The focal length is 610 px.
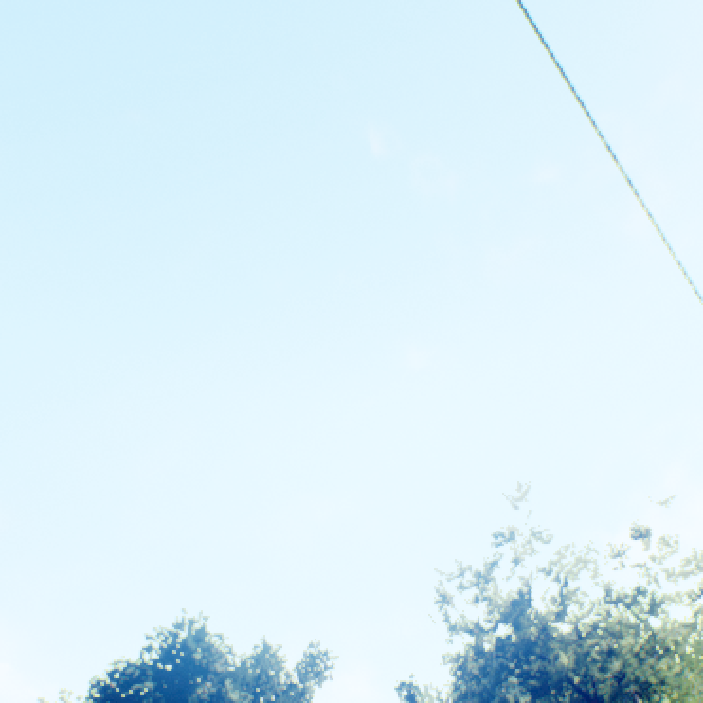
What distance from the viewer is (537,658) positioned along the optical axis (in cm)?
3178

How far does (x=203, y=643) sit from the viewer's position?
179 ft

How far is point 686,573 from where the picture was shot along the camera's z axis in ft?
93.1

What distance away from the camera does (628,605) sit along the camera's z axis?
2883 centimetres

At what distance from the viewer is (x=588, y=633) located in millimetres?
29189

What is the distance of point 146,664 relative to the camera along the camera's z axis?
53594 millimetres
